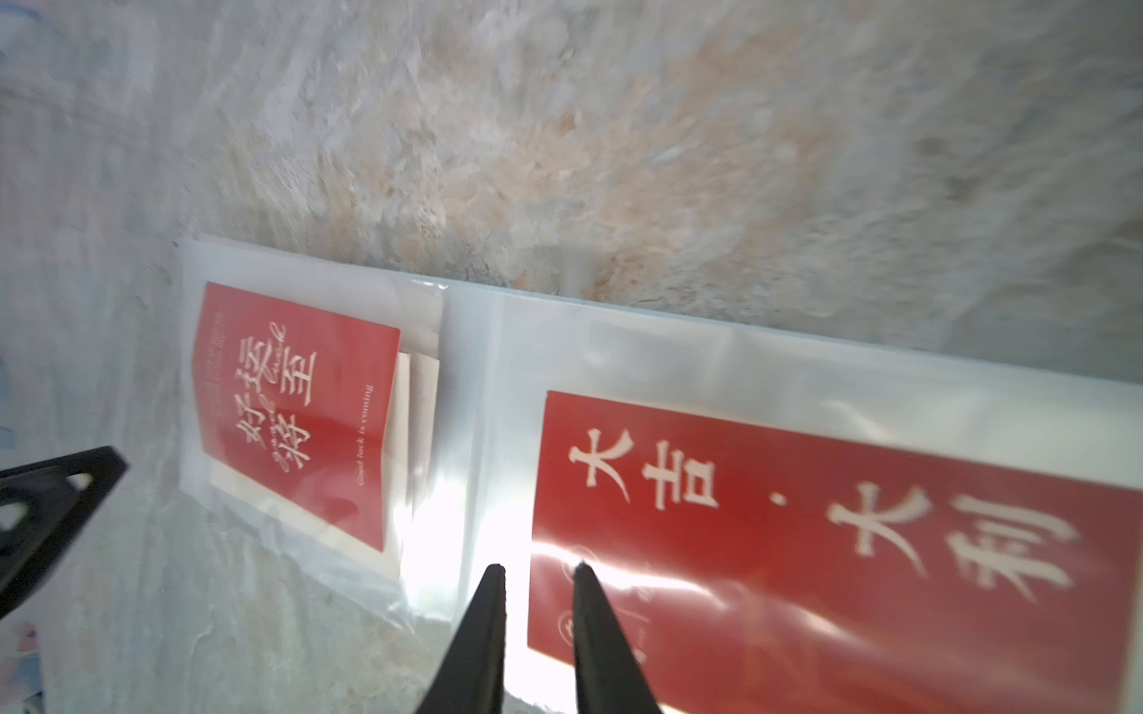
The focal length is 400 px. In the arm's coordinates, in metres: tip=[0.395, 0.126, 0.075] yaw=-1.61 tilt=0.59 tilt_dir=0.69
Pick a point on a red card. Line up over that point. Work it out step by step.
Red card: at (295, 368)
Where the gripper would land: (601, 515)
Gap right in the image ~ -0.141 m
Gap up in the image ~ 0.043 m
Image right, in the arm's axes = (cos(yaw), sin(yaw)) = (cos(-1.61), sin(-1.61)) = (-0.039, -0.999)
Image up, in the arm's axes = (-sin(yaw), cos(yaw)) = (0.999, -0.039)
Move = gap right * image right + gap up * image up = -0.141 * (-0.039, -0.999) + 0.043 * (0.999, -0.039) = (0.048, 0.139) m
Target = tip + move = (0.395, 0.126) + (0.048, 0.139) = (0.443, 0.265) m
Length of the move = sqrt(0.048**2 + 0.139**2) = 0.147 m
Lined up before moving (within 0.02 m)? 0.147 >= 0.02, so no
